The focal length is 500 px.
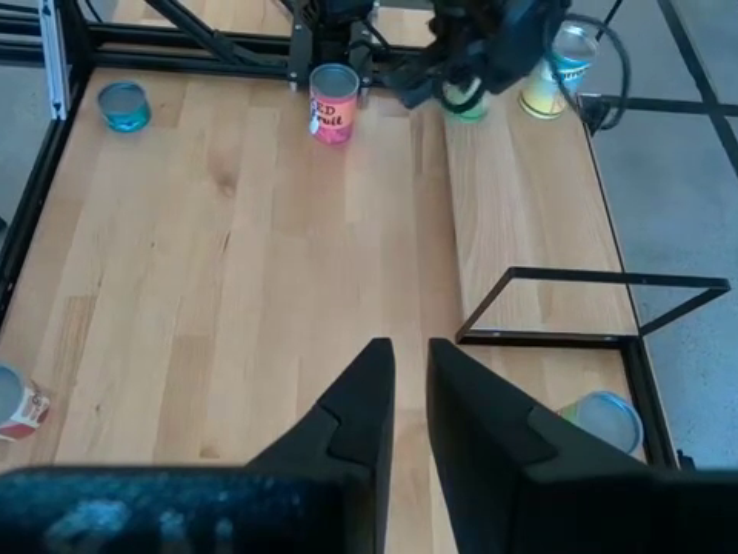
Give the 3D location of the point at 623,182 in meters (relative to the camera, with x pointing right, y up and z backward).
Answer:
(0.951, 0.354, -1.882)

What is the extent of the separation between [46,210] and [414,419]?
0.515m

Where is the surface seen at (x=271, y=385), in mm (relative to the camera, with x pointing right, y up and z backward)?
(-107, -118, -542)

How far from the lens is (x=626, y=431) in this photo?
47.9cm

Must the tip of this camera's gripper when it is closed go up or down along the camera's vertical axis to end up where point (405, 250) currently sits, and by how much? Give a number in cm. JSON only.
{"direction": "up", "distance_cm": 5.2}

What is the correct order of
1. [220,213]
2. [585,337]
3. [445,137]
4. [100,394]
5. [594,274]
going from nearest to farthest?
[594,274] < [100,394] < [585,337] < [220,213] < [445,137]

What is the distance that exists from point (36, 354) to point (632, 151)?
6.831 ft

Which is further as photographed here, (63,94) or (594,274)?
(63,94)

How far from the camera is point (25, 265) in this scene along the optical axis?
1.873 ft

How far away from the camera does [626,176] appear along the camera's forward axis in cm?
190.0

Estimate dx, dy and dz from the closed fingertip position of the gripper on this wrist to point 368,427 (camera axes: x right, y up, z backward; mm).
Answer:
(-7, -2, 44)

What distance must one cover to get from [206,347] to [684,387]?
59.98 inches

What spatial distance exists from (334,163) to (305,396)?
32.2 centimetres

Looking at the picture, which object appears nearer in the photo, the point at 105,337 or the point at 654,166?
the point at 105,337

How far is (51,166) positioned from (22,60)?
0.208 meters

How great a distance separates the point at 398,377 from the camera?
563 mm

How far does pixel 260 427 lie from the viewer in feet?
1.708

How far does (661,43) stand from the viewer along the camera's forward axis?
2.308 meters

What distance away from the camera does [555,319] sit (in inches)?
22.37

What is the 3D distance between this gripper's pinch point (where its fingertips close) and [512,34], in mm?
374

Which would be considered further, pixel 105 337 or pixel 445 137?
pixel 445 137

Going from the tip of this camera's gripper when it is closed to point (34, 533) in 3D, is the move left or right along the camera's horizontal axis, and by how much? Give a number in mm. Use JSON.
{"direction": "left", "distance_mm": 31}

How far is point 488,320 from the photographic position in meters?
0.557

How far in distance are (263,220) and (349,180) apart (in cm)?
13.1

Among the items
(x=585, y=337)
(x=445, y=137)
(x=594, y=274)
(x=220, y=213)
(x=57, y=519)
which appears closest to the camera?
(x=57, y=519)

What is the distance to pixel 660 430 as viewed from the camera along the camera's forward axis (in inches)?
21.90

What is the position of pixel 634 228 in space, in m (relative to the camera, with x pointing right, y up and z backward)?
(0.940, 0.172, -1.788)
